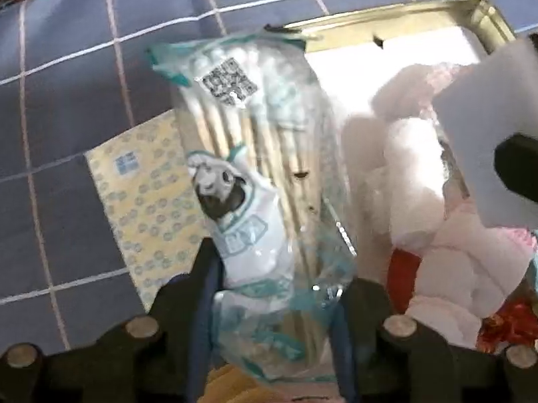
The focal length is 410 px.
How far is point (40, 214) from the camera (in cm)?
25.8
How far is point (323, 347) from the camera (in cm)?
9.8
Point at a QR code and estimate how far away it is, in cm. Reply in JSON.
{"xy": [226, 81], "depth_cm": 10.0}
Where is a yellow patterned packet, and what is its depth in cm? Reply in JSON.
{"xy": [141, 177], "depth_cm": 21.5}
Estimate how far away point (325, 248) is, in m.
0.106
